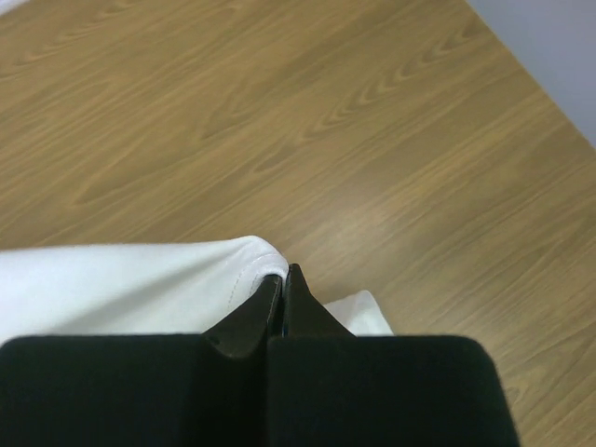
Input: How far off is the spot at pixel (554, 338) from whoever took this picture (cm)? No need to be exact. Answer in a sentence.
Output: I'd estimate 31 cm.
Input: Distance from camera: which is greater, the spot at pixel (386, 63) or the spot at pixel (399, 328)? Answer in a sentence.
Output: My answer is the spot at pixel (386, 63).
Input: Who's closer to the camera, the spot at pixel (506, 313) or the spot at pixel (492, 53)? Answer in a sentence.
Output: The spot at pixel (506, 313) sits closer.
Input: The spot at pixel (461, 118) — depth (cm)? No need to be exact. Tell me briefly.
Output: Maybe 35 cm.
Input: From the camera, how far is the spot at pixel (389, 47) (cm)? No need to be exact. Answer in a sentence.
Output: It's roughly 37 cm from the lens.
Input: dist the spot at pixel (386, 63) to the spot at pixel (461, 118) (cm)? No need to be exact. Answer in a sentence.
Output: It's about 9 cm.
